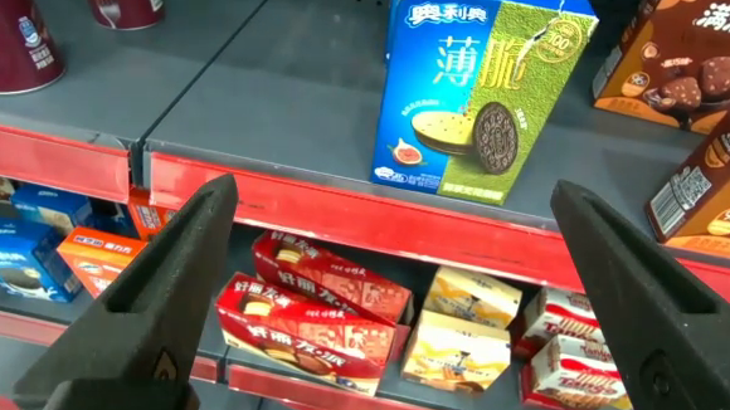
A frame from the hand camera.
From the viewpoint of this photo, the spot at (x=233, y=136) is 29.5 cm away.
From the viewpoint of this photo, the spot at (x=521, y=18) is 18.4 cm away.
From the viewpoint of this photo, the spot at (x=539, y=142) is 31.9 cm away.
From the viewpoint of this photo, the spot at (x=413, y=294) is 58.9 cm away.
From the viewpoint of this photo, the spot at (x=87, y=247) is 49.8 cm away.
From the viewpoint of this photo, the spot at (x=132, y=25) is 38.7 cm away.
